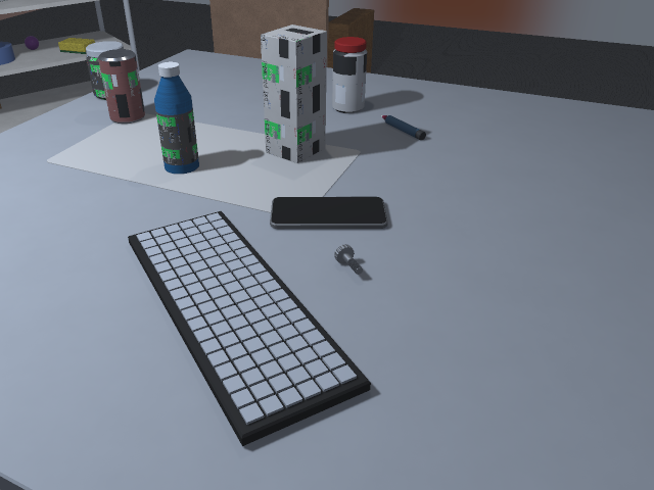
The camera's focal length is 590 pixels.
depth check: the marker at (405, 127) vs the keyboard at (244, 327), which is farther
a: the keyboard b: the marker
b: the marker
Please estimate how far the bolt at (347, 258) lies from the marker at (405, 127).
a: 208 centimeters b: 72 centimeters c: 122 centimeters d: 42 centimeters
d: 42 centimeters
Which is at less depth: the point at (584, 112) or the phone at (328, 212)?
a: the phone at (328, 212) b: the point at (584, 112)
a: the phone at (328, 212)
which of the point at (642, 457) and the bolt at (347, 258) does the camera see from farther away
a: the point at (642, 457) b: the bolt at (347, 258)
b: the bolt at (347, 258)
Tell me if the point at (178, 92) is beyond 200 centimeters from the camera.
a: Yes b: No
b: No
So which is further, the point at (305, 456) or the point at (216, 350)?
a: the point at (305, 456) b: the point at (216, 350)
b: the point at (216, 350)
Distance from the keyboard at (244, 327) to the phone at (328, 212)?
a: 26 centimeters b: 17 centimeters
a: 26 centimeters
